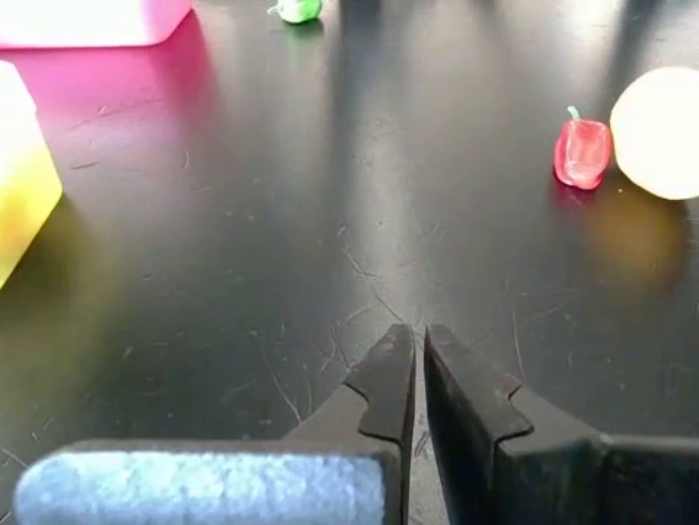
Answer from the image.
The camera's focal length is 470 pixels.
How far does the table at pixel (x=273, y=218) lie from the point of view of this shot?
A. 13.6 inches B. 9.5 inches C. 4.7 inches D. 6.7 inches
B. 9.5 inches
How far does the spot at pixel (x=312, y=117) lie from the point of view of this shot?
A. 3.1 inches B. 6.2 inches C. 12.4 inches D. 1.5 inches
C. 12.4 inches
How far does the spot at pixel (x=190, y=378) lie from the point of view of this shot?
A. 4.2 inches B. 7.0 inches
B. 7.0 inches
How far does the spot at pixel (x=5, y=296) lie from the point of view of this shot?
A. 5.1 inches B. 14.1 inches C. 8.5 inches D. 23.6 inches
C. 8.5 inches
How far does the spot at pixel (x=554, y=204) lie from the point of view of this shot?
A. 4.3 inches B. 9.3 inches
B. 9.3 inches
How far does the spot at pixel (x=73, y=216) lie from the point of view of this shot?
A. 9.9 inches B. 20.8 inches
A. 9.9 inches
